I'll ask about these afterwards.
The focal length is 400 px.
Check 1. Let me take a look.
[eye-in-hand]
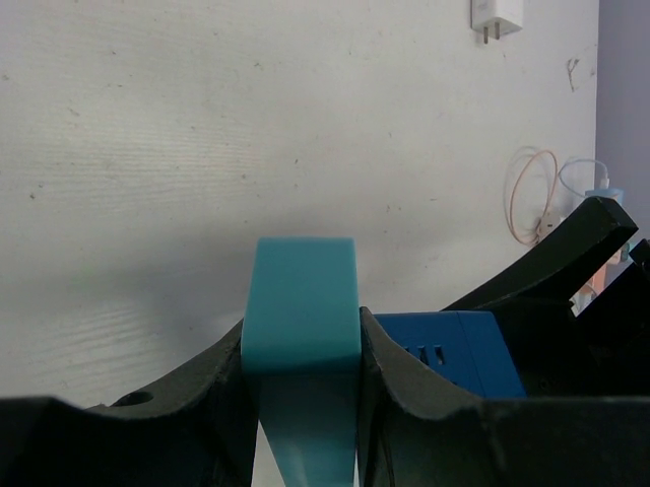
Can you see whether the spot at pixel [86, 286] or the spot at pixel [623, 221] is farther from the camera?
The spot at pixel [86, 286].

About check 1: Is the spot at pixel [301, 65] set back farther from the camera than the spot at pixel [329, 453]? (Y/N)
Y.

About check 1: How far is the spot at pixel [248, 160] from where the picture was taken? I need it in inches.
10.7 in.

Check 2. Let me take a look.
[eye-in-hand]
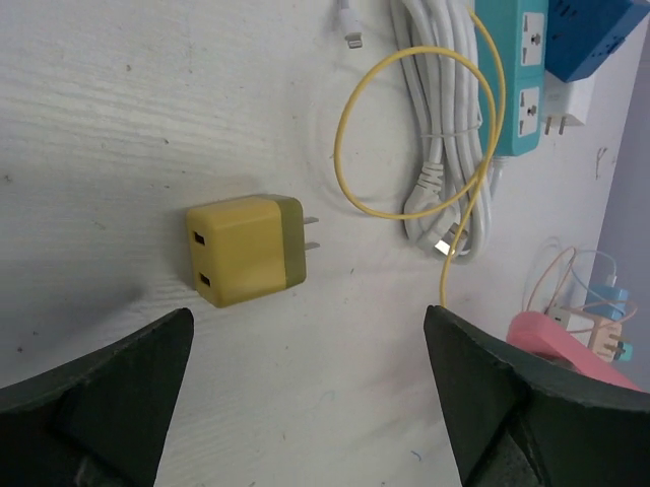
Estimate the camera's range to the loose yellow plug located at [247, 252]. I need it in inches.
6.3 in.

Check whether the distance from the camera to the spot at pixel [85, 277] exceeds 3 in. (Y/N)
Y.

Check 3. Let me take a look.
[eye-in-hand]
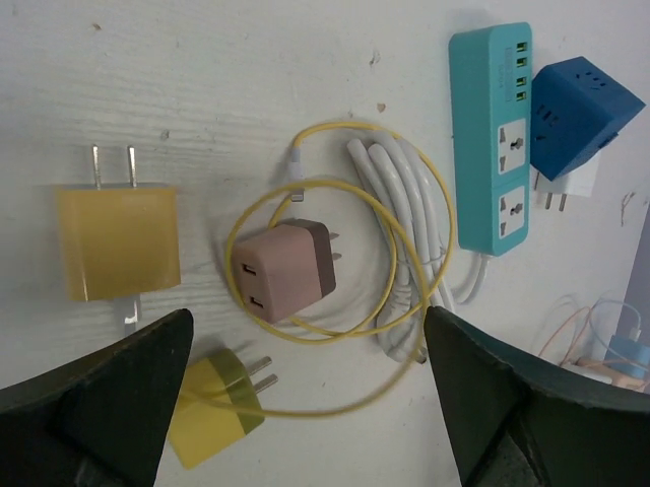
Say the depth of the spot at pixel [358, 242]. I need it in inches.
9.9 in.

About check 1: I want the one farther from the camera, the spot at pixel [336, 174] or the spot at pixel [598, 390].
The spot at pixel [336, 174].

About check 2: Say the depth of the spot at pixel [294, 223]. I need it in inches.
6.8 in.

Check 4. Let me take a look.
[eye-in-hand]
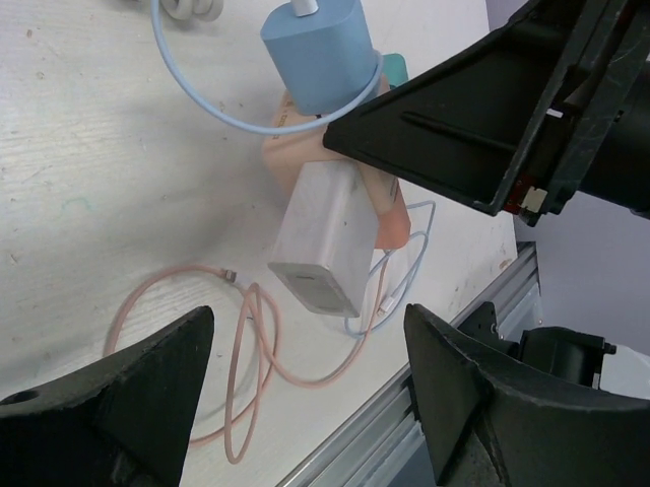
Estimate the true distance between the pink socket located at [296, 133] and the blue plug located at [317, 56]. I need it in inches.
1.4 in.

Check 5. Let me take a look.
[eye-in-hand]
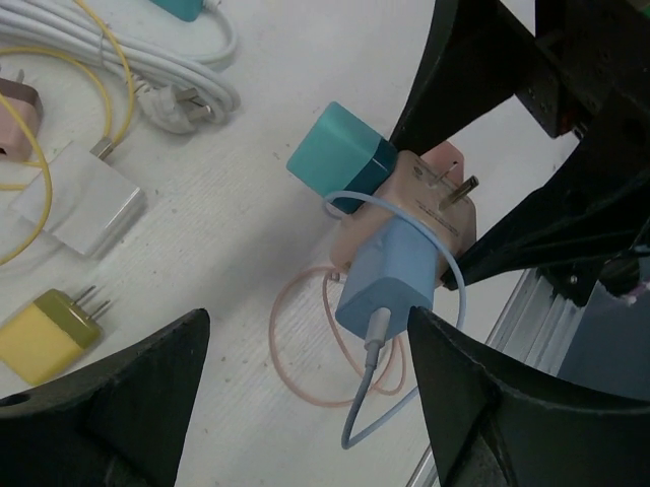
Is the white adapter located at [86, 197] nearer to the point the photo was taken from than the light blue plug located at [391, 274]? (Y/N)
N.

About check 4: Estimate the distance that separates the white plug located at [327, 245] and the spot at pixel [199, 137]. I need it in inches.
5.4 in.

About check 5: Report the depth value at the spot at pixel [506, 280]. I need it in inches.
16.3 in.

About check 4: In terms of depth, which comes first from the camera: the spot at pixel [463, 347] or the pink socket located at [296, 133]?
The spot at pixel [463, 347].

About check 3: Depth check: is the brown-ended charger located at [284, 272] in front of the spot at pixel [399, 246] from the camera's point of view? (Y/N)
Y.

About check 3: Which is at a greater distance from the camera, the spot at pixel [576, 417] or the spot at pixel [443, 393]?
The spot at pixel [443, 393].

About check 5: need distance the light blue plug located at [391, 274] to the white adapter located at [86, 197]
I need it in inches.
8.2 in.

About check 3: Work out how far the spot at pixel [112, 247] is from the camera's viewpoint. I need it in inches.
5.8 in.

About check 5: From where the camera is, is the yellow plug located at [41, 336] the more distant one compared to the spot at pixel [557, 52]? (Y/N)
Y.

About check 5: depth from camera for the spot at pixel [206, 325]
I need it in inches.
5.6 in.

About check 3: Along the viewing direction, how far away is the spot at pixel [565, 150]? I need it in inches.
10.8 in.

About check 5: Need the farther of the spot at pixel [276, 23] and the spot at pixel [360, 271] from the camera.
The spot at pixel [276, 23].

